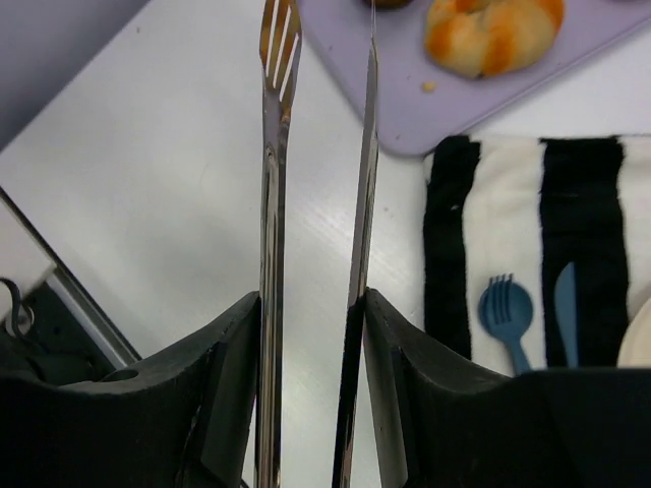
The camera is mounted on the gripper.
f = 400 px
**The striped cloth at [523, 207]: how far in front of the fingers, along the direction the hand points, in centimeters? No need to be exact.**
14 cm

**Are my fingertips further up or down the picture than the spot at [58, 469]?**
Up

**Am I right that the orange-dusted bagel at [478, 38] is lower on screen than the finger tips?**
No

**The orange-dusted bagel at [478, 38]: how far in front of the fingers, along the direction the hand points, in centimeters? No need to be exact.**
25 cm

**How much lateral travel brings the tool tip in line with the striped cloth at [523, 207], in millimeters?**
Right: 156 mm

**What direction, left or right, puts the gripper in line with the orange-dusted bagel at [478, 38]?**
Right

